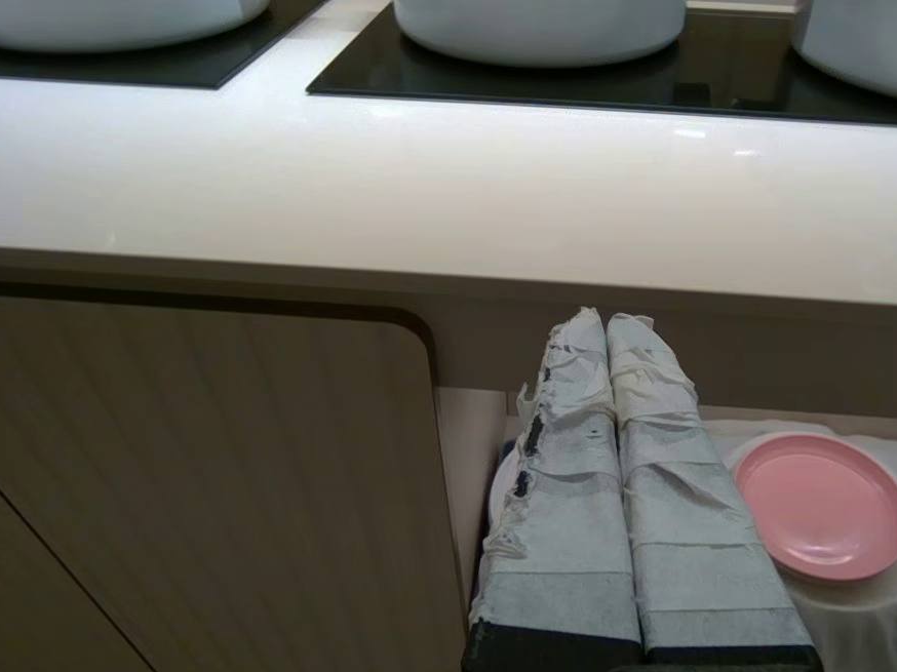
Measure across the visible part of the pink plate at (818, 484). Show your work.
Real span ≈ 19.4 cm
Edge pixels: (797, 434), (858, 579)
Apparent span = √((858 - 797)² + (579 - 434)²) = 157 px
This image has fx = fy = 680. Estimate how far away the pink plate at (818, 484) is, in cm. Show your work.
Distance = focal length · real span / apparent span = 680 · 19.4 / 157 = 84.0 cm
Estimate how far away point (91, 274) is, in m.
0.44
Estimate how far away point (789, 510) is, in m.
0.80
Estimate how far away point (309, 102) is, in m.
0.61
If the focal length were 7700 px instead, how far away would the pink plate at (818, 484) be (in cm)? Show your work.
Distance = focal length · real span / apparent span = 7700 · 19.4 / 157 = 951.5 cm
